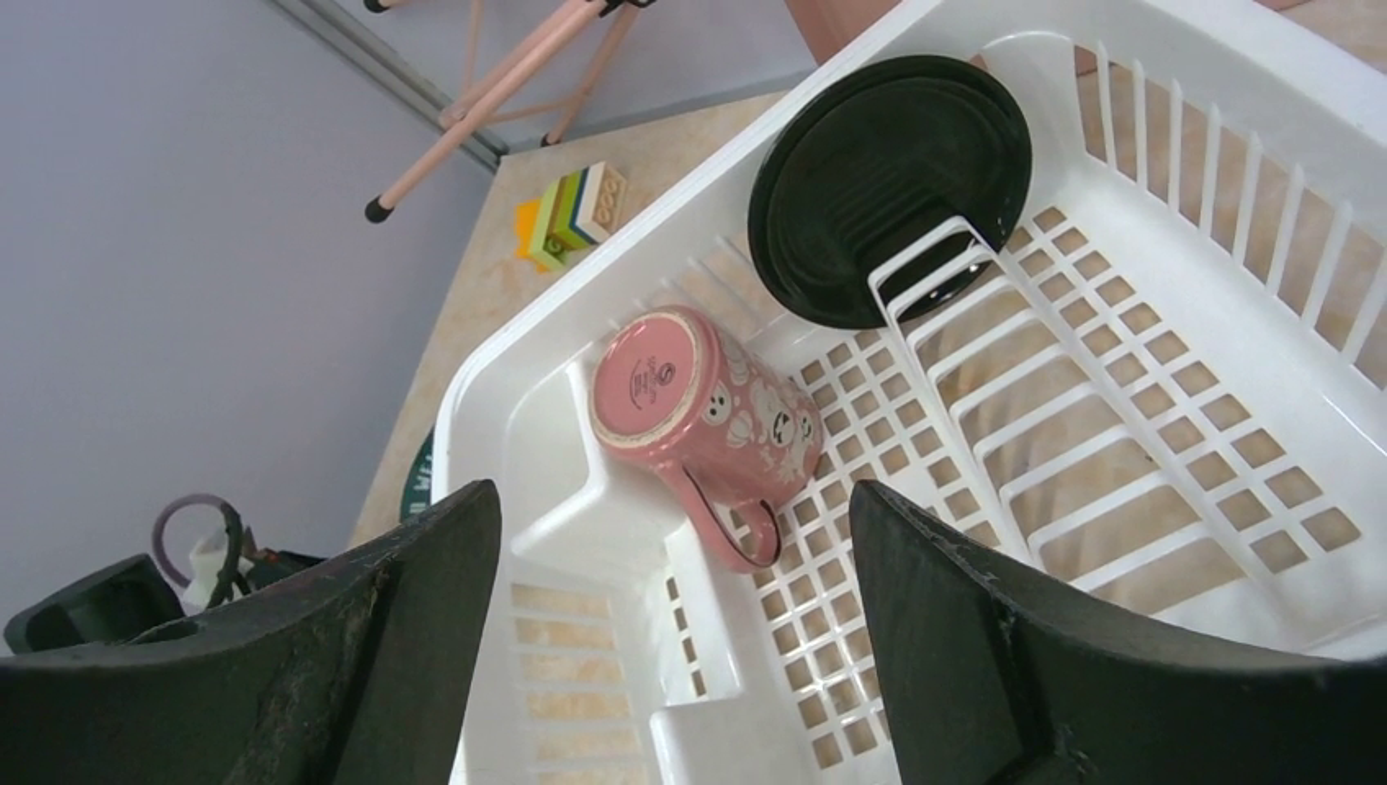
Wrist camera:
With the dish rack at x=1124, y=412 as the goal, is the required motion of the black plate at x=898, y=156 to the left or to the right in the image? Right.
Can you tell me if the pink cup at x=700, y=417 is right or left of the dish rack at x=1124, y=412 in this shot? Left.
The gripper's maximum opening is 0.14 metres. Is the pink cup at x=700, y=417 too wide to go between the fingers? Return a boolean. False
On the screen, to get to the black plate at x=898, y=156, which vertical direction does the dish rack at x=1124, y=412 need to take? Up.
From what you can see on screen, is the pink cup at x=700, y=417 up or down from the black plate at x=898, y=156? Down.
